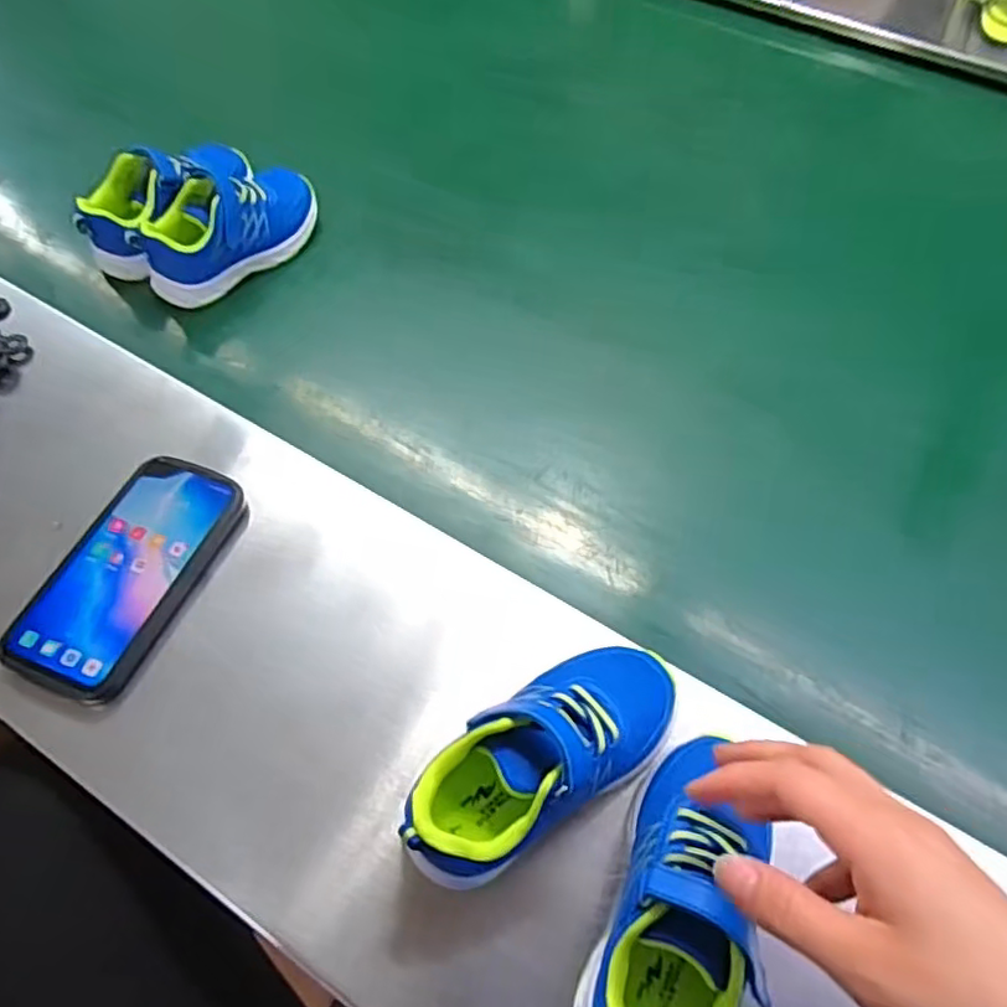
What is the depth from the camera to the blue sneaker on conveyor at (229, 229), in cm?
63.1
